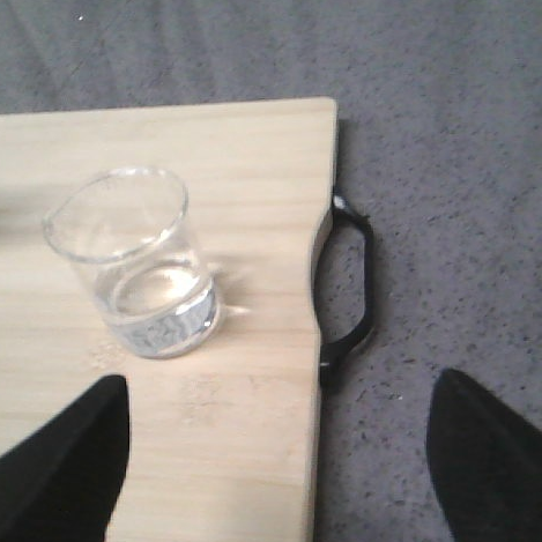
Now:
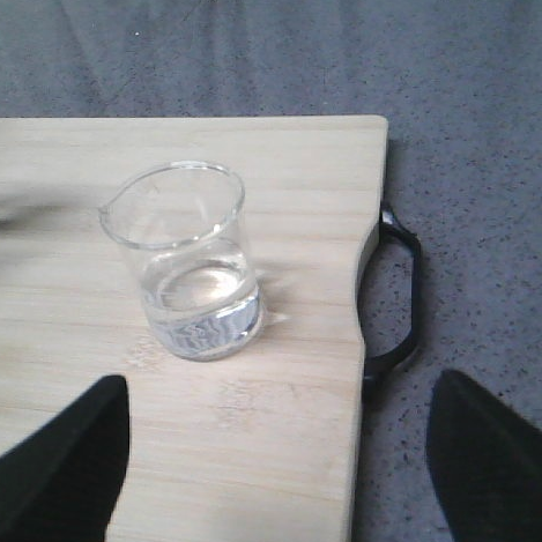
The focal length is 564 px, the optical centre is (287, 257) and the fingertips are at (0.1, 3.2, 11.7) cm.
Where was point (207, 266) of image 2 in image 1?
[161, 266]
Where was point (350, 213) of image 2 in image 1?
[302, 200]
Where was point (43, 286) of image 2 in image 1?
out of view
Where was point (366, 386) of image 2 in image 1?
[323, 373]
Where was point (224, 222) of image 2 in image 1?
[171, 226]
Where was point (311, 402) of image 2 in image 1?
[270, 393]
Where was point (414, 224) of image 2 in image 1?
[366, 206]
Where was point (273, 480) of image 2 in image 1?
[236, 470]
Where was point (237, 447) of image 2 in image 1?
[201, 442]
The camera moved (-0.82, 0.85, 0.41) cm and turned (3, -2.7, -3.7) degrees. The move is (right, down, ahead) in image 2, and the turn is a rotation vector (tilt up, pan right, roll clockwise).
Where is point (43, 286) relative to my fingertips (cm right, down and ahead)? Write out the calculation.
Same point in image 1: out of view, so can't triangulate
Estimated depth ~ 26.0 cm
Right of the camera ~ -11.1 cm
Down from the camera ~ 1.3 cm
From the fingertips = (right, down, depth) - fingertips = (-11.1, 1.3, 26.0) - (0.1, 3.2, 11.7) = (-11.2, -1.9, 14.3) cm
Would the fingertips close on that exact spot? no
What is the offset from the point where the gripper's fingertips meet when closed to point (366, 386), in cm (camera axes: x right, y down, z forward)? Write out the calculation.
Same point in image 1: (323, 373)
Lens distortion: small
Corrected for the turn = (323, 373) rotated by (-3, 2.7, 3.7) degrees = (342, 408)
Disparity in x = 342 - 366 = -24 px
Pixels from centre = 342 - 287 = 55 px
Depth = (focal length * move right - pixels from centre * move ahead) / disparity = (564 * (-0.82) - 55 * 0.41) / (-24) = (-462.48 - 22.55) / (-24) = -485.03 / (-24) = 20.2 cm
Right of the camera = (x - centre x) * depth / focal length = (366 - 287) * 20.2 / 564 = 2.8 cm
Down from the camera = (y - centre y) * depth / focal length = (386 - 257) * 20.2 / 564 = 4.6 cm
From the fingertips = (right, down, depth) - fingertips = (2.8, 4.6, 20.2) - (0.1, 3.2, 11.7) = (2.7, 1.4, 8.5) cm
Would the fingertips close on that exact spot? no
